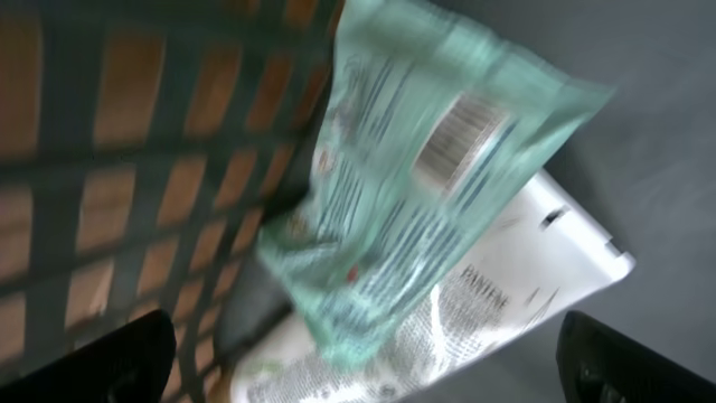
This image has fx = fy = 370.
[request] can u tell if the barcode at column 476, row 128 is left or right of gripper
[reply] Right.
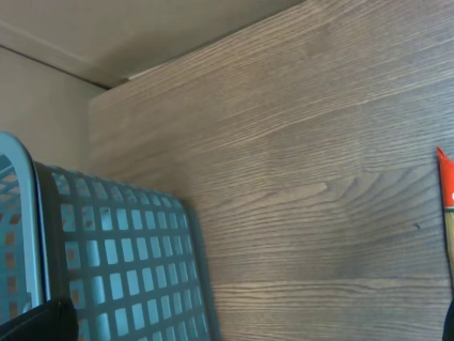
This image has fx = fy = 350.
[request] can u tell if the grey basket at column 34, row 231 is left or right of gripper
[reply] Left.
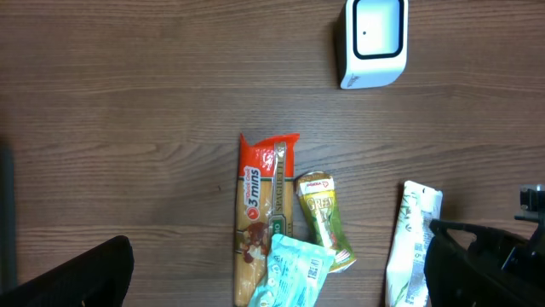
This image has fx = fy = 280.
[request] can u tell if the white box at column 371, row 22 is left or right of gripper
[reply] Right.
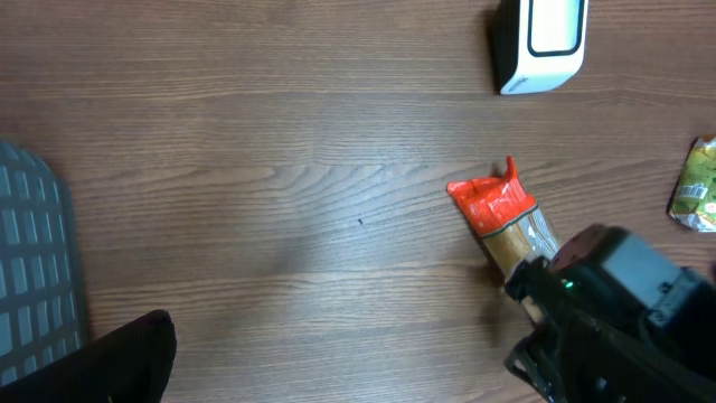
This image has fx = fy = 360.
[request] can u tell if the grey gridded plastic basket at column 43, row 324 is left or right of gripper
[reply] Left.
